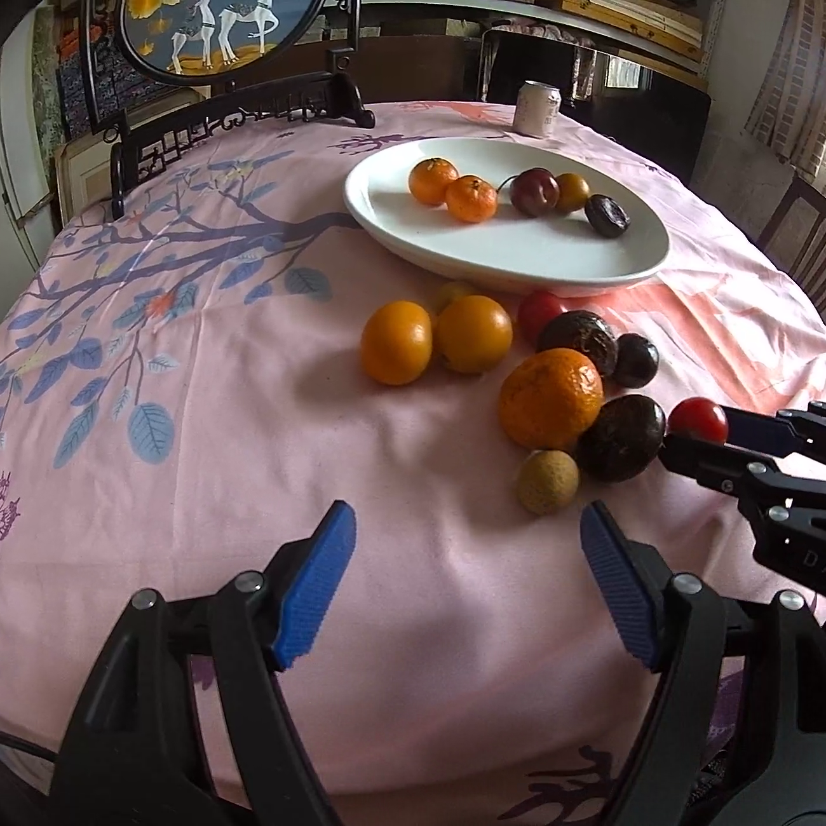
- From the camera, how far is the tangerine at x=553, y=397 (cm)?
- 14.3 cm.
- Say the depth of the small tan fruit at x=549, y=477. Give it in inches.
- 5.5 in.
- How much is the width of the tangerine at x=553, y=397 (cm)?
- 4.5 cm.
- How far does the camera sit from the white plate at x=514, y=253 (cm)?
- 25.1 cm.
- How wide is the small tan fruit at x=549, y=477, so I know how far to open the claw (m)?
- 0.024 m.
